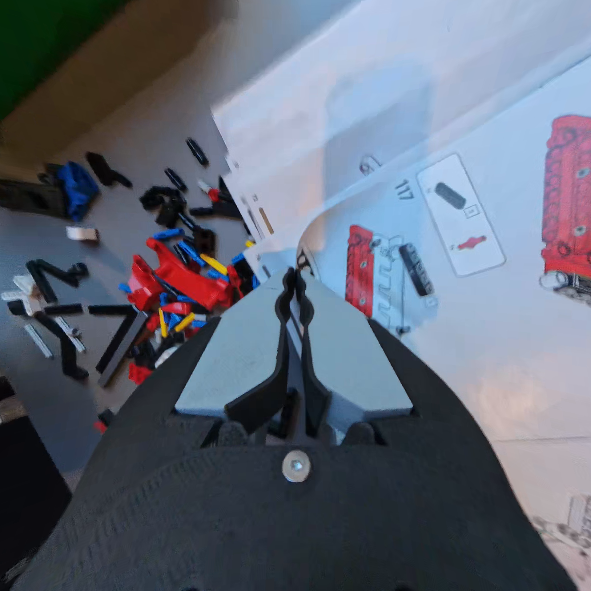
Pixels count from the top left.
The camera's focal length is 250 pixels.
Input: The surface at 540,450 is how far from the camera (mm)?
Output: 123 millimetres
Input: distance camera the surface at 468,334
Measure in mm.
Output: 122 millimetres
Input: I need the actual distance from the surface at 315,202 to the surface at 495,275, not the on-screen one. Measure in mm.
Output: 94 millimetres
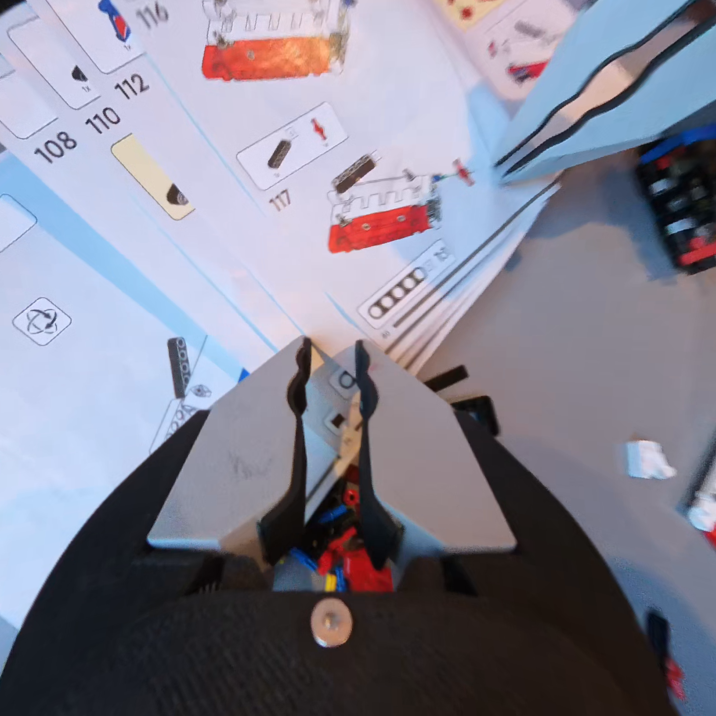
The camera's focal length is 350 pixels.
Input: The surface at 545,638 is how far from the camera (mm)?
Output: 50 millimetres
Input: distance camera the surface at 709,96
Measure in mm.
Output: 155 millimetres
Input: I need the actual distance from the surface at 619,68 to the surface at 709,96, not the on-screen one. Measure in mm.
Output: 237 millimetres
